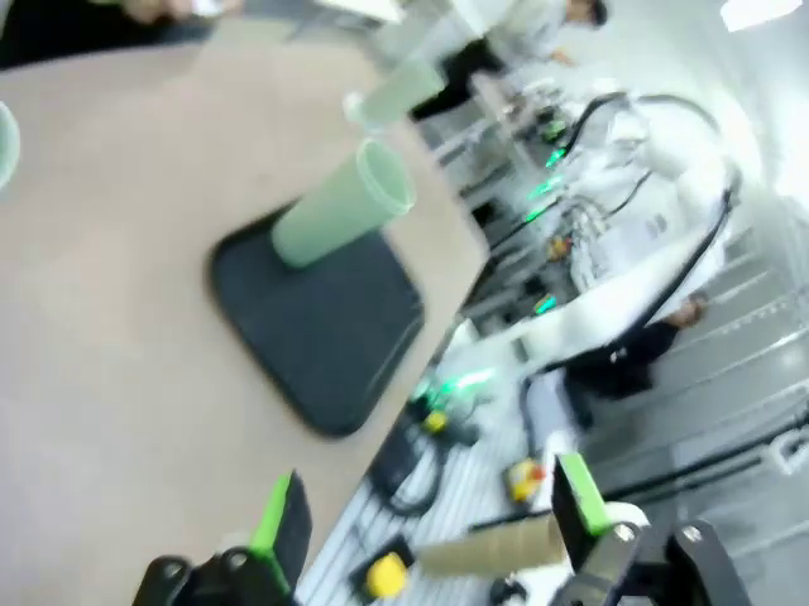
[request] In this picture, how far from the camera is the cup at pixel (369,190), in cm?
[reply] It's 44.2 cm away.
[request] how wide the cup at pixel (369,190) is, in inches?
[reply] I'd estimate 2.7 in.
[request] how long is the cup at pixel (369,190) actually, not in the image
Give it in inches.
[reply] Roughly 7.2 in at its longest.
